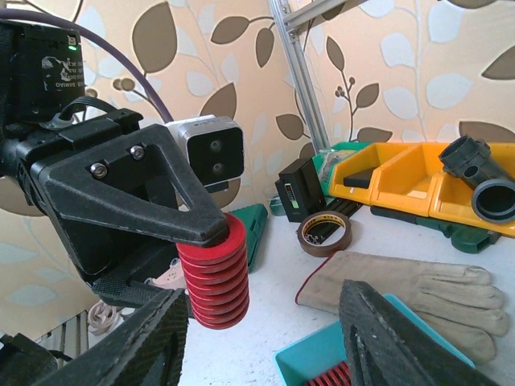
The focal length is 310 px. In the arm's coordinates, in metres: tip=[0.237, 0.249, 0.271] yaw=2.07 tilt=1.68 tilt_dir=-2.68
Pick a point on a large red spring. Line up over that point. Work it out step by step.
Large red spring: at (215, 269)
Spot straight below the gripper: below the picture
Error right in the picture ≈ -0.019 m
Error up in the picture ≈ 0.026 m
Picture right, in the arm's axes = (cos(yaw), sin(yaw)) = (cos(2.07), sin(2.07)) = (-0.479, 0.878)
Picture up, in the arm's axes = (-sin(yaw), cos(yaw)) = (-0.878, -0.479)
Move = error right · picture right + error up · picture up = -0.019 · (-0.479, 0.878) + 0.026 · (-0.878, -0.479) = (-0.014, -0.029) m
New position = tip + move = (0.237, 0.249) + (-0.014, -0.029) = (0.223, 0.220) m
Distance to move = √((-0.014)² + (-0.029)²) = 0.032 m
Lined up before moving (within 0.02 m)? 0.032 ≥ 0.02, so no
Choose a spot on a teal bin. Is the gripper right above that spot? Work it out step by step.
Teal bin: at (319, 351)
Spot straight below the gripper: below the picture
Error right in the picture ≈ -0.010 m
Error up in the picture ≈ 0.172 m
Picture right, in the arm's axes = (cos(yaw), sin(yaw)) = (cos(2.07), sin(2.07)) = (-0.479, 0.878)
Picture up, in the arm's axes = (-sin(yaw), cos(yaw)) = (-0.878, -0.479)
Move = error right · picture right + error up · picture up = -0.010 · (-0.479, 0.878) + 0.172 · (-0.878, -0.479) = (-0.146, -0.091) m
New position = tip + move = (0.237, 0.249) + (-0.146, -0.091) = (0.091, 0.158) m
Distance to move = √((-0.146)² + (-0.091)²) = 0.172 m
Lined up (within 0.02 m)? 0.172 ≥ 0.02, so no
